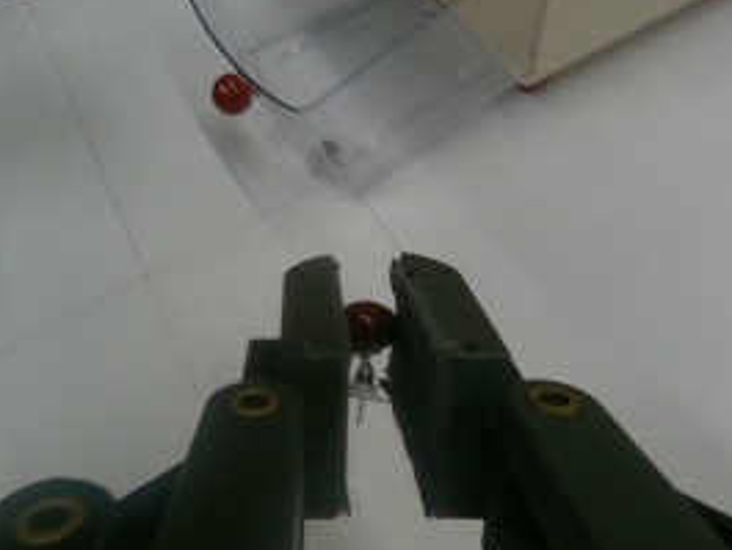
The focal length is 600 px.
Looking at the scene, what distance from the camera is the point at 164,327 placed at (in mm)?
226

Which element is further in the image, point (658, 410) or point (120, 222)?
point (120, 222)

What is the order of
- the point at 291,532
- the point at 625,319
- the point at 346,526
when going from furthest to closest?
the point at 625,319
the point at 346,526
the point at 291,532

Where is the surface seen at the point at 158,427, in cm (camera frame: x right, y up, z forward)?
(-7.3, -5.4, 20.6)

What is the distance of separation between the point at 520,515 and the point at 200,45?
0.30 metres

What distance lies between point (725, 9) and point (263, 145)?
0.706ft

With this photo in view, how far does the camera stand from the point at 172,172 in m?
0.27

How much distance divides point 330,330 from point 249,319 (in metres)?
0.14

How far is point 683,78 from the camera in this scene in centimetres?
26.4

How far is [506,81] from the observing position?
24.2cm

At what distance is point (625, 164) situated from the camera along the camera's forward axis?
0.800 feet

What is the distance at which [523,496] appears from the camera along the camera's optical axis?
0.218 ft

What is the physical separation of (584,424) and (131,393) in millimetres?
183

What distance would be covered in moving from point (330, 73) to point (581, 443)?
0.822ft

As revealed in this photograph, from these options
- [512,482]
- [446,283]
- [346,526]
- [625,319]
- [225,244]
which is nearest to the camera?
[512,482]

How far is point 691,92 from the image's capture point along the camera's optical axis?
0.851 ft

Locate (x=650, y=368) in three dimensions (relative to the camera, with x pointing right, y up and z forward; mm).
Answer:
(91, -30, 202)

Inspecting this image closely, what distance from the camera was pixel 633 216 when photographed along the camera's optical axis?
0.23 m

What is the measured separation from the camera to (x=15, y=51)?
0.32m

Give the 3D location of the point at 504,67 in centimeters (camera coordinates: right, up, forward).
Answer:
(5.2, 7.9, 23.3)

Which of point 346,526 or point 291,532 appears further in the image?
point 346,526

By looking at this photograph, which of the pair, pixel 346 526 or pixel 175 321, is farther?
pixel 175 321

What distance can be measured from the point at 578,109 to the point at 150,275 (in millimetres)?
191
